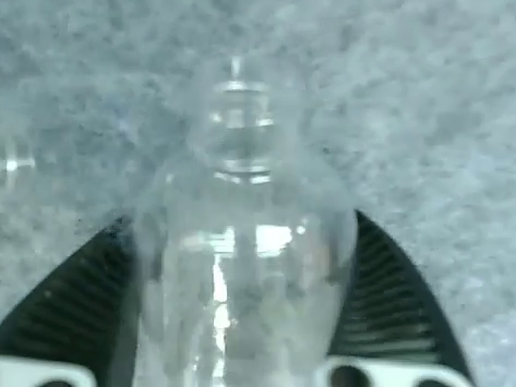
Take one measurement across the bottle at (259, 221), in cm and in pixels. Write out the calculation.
Physical span ≈ 5.0 cm
Edges: (135, 221), (356, 221)
Span in the image = 356 - 135 = 221 px
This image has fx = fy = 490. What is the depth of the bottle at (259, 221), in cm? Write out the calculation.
Distance = focal length · physical span / span in the image = 490 · 5.0 / 221 = 11.1 cm
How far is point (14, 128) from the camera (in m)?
0.111
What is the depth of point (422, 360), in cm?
7.7
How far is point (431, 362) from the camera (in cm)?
7.7
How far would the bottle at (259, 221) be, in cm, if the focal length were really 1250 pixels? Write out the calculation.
Distance = focal length · physical span / span in the image = 1250 · 5.0 / 221 = 28.3 cm
